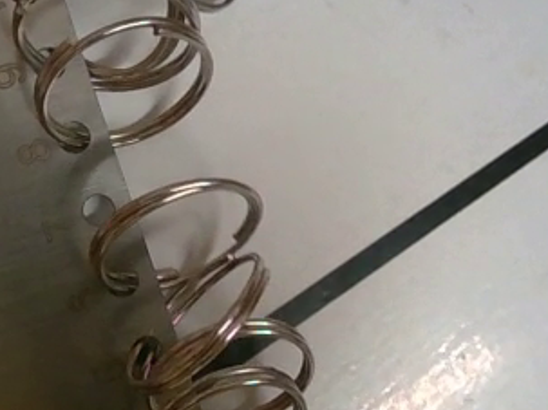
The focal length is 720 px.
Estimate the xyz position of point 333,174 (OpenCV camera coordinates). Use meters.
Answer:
(0.009, -0.005, 0.111)

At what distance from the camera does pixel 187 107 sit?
0.334 feet

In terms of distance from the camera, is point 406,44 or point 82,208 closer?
point 82,208

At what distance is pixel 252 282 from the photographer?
0.103 meters

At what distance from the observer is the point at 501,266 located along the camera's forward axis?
121mm

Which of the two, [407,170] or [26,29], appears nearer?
[26,29]

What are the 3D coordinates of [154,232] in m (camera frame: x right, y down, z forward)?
(-0.017, 0.004, 0.100)

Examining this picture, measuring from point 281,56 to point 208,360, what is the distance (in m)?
0.046

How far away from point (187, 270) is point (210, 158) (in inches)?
0.65

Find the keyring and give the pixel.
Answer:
(71,82)

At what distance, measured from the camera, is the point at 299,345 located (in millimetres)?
106

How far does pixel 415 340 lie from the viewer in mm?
114

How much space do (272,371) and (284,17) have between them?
0.172ft

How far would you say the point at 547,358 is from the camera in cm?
12.4

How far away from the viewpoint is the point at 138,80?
101mm

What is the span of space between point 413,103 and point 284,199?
2.7 centimetres

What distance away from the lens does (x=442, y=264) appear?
11.7 centimetres
